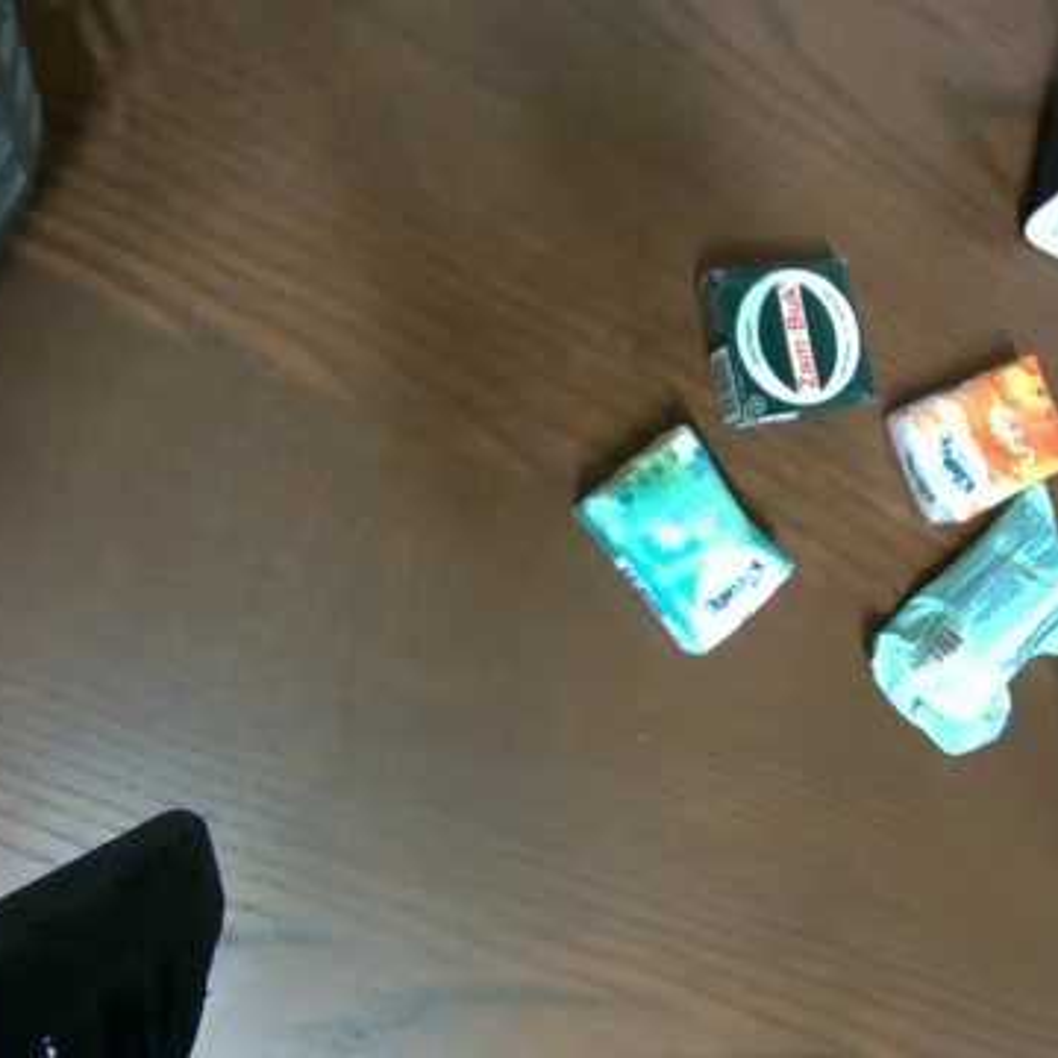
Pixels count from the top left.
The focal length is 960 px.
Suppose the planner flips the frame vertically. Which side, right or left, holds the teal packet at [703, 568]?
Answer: Right
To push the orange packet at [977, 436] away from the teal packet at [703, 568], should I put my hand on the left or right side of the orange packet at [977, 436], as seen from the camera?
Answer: Left
